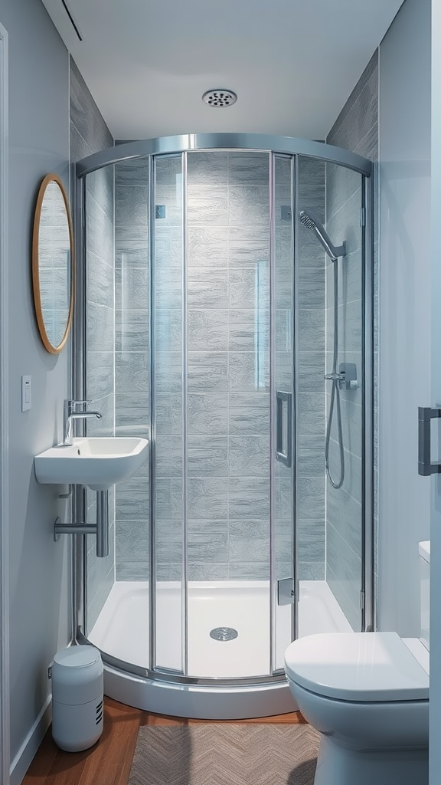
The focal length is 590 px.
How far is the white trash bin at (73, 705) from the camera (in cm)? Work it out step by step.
Edge pixels: (77, 644), (77, 752)
True size ≈ 35.6 cm
Size in pixels = 752 - 644 = 108 px
Depth = focal length * true size / size in pixels = 590 * 35.6 / 108 = 194.5 cm
